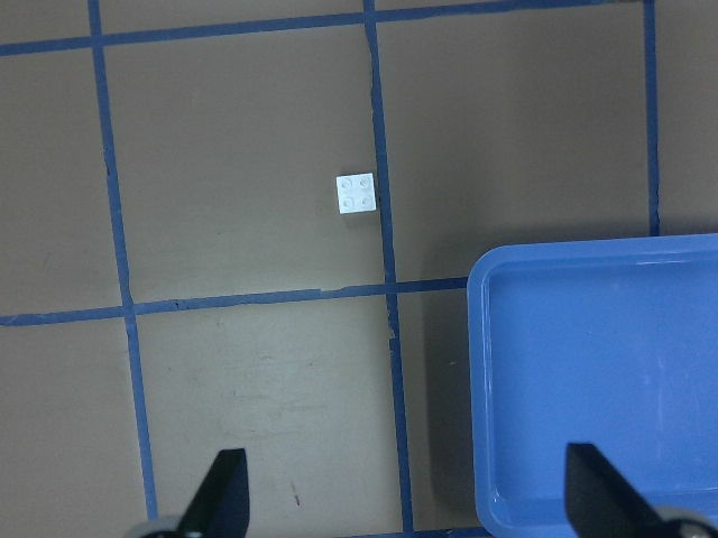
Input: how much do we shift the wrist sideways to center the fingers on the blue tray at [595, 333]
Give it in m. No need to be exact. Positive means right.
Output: 0.20
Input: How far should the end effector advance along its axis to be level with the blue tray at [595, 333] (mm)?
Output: 311
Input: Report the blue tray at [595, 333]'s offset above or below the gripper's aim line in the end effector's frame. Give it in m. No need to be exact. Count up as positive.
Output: -0.03
